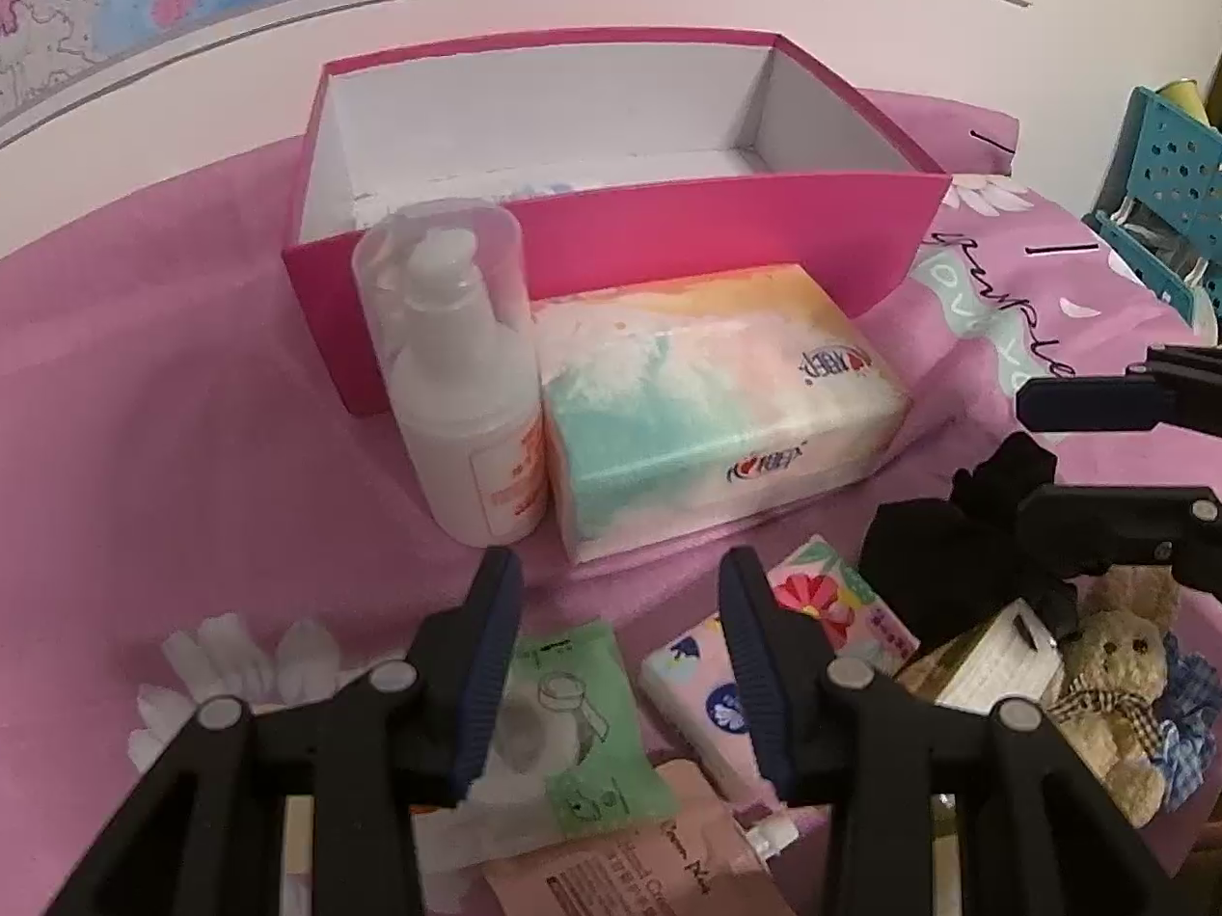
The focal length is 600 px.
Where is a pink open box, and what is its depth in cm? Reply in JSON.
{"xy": [719, 236], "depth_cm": 21.9}
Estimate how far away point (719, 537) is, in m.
0.209
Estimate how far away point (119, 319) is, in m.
0.282
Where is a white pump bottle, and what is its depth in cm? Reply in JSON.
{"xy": [469, 381], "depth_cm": 15.0}
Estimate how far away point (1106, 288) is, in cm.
34.3
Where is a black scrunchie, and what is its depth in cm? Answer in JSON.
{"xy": [941, 554], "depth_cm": 17.0}
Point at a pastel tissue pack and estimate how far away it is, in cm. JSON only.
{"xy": [719, 410], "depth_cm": 17.8}
